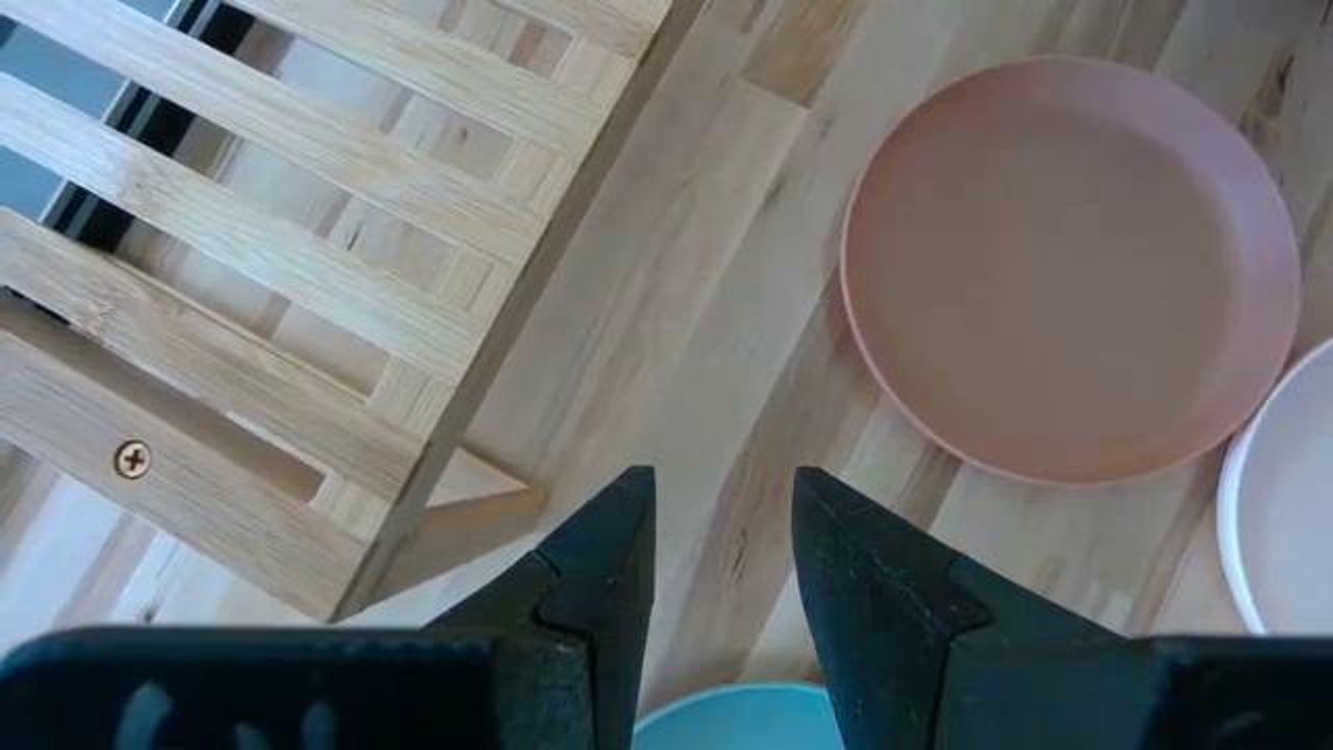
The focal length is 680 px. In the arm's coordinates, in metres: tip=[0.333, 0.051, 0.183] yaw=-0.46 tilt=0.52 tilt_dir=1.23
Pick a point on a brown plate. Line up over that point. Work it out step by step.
Brown plate: at (1071, 261)
Where the gripper would land: (728, 497)
Gap right in the image: about 0.158 m
Gap up in the image: about 0.104 m
Image right, in the arm's axes = (cos(yaw), sin(yaw)) = (cos(-0.46), sin(-0.46)) = (0.896, -0.444)
Image up, in the arm's axes = (-sin(yaw), cos(yaw)) = (0.444, 0.896)
Move = gap right * image right + gap up * image up = 0.158 * (0.896, -0.444) + 0.104 * (0.444, 0.896) = (0.188, 0.023) m
Goal = tip + move = (0.333, 0.051) + (0.188, 0.023) = (0.521, 0.074) m
Length of the move = sqrt(0.188^2 + 0.023^2) = 0.189 m
Lined up to begin with (within 0.02 m)? 0.189 >= 0.02, so no
